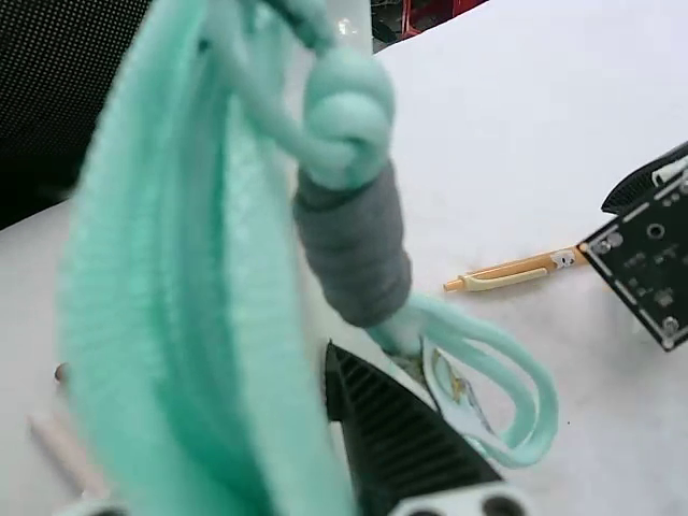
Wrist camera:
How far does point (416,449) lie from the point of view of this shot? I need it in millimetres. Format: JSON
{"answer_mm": 117}
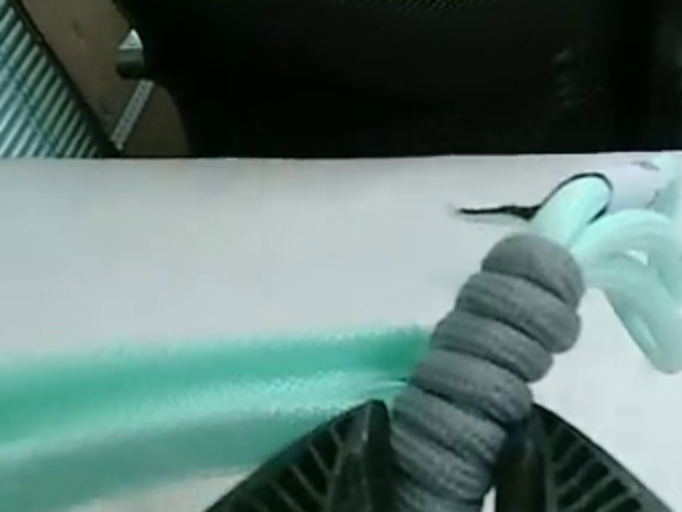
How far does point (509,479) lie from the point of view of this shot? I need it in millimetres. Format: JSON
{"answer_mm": 128}
